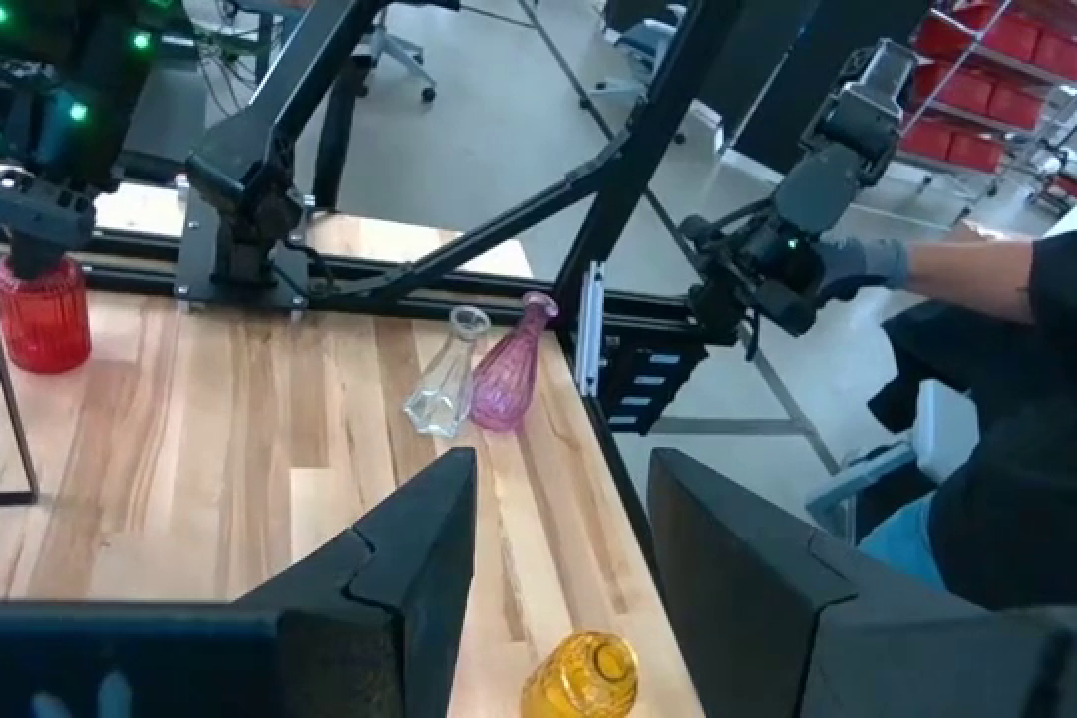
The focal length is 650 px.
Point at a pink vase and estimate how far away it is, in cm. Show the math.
Location: (505, 367)
Edges: (488, 353), (536, 367)
Apparent span = √((536 - 488)² + (367 - 353)²) = 50 px
Physical span ≈ 4.9 cm
Distance from the camera = focal length × physical span / apparent span = 650 × 4.9 / 50 = 63.7 cm
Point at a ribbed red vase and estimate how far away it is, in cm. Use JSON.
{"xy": [40, 306], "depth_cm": 48.9}
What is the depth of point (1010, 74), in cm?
422.4
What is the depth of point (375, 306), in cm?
72.0
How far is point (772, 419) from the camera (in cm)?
236.1
